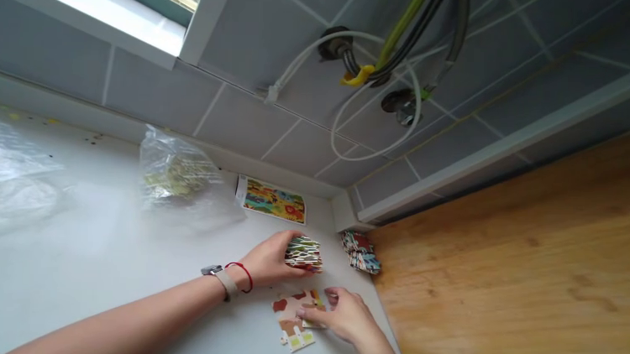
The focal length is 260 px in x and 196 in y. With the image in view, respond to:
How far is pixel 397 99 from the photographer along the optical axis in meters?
0.507

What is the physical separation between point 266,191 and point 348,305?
0.347 metres

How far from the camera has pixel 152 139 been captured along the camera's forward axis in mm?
358

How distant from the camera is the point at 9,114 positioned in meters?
0.354

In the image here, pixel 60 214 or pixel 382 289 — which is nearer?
pixel 60 214

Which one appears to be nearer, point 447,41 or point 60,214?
point 60,214

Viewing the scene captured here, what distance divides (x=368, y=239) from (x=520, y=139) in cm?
37.2

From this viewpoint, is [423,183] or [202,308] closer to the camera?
[202,308]

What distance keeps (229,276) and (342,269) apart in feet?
1.020

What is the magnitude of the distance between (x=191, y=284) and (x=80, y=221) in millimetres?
190

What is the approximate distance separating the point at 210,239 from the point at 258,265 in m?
0.112

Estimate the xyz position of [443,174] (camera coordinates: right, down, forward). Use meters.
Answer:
(0.240, -0.002, 0.543)

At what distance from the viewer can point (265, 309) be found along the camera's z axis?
364 mm

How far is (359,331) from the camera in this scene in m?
0.320

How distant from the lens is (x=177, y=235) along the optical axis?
37.3 centimetres

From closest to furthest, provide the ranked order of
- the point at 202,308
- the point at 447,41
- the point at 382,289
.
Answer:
1. the point at 202,308
2. the point at 447,41
3. the point at 382,289

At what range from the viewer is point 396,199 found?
0.604 meters

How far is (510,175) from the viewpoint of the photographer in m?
0.558

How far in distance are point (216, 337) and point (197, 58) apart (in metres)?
0.506

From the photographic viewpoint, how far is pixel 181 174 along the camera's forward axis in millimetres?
430

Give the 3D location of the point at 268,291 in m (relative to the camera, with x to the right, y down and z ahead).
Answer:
(-0.076, 0.249, 0.393)

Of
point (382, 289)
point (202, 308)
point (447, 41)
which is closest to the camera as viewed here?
point (202, 308)

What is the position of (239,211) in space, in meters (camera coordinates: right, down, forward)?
(-0.149, 0.089, 0.495)
